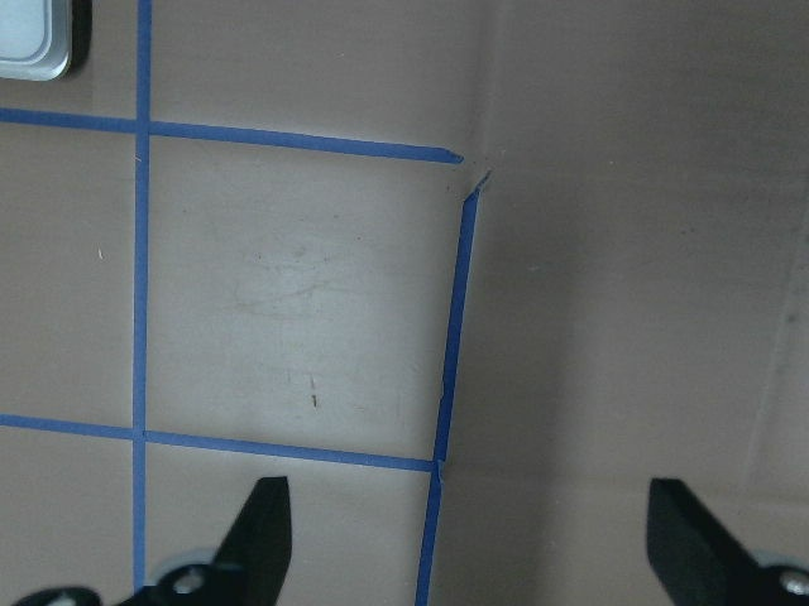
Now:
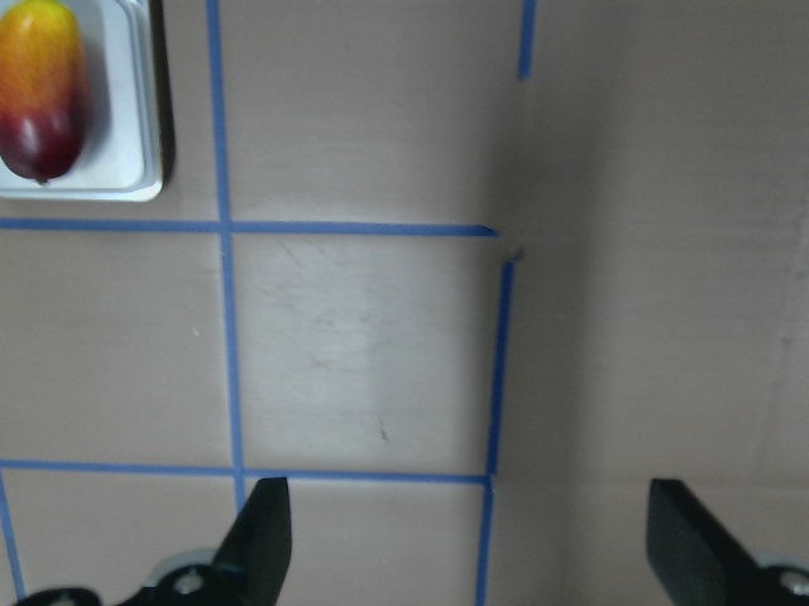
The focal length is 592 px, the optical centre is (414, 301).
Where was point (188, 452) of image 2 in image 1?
[80, 405]
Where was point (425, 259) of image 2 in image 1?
[374, 184]
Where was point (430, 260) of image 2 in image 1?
[380, 186]
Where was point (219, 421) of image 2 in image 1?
[119, 368]
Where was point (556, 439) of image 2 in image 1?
[518, 421]
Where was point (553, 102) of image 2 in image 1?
[532, 5]
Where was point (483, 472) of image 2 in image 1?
[430, 457]
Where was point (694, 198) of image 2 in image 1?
[691, 134]
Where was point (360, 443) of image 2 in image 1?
[286, 409]
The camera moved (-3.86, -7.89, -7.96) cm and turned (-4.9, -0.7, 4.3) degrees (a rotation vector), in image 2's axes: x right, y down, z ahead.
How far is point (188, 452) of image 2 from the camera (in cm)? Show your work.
Match in image 1: (80, 405)
Lens distortion: small
Without the rotation = (80, 405) rotated by (4.9, 0.7, -4.3) degrees = (100, 377)
Shift in x = 100 − 188 = -88 px
Pixels from centre = 100 − 414 = -314 px
Depth = (focal length × move right − pixels from centre × move ahead) ÷ shift = (592 × (-3.86) − (-314) × (-7.96)) ÷ (-88) = (-2285.12 − 2499.44) ÷ (-88) = -4784.56 ÷ (-88) = 54.4 cm
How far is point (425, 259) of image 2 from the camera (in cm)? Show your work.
Match in image 1: (374, 184)
Lens distortion: small
Without the rotation = (374, 184) rotated by (4.9, 0.7, -4.3) degrees = (370, 134)
Shift in y = 134 − 259 = -125 px
Pixels from centre = 134 − 301 = -167 px
Depth = (focal length × move down − pixels from centre × move ahead) ÷ shift = (592 × (-7.89) − (-167) × (-7.96)) ÷ (-125) = (-4670.88 − 1329.32) ÷ (-125) = -6000.2 ÷ (-125) = 48.0 cm
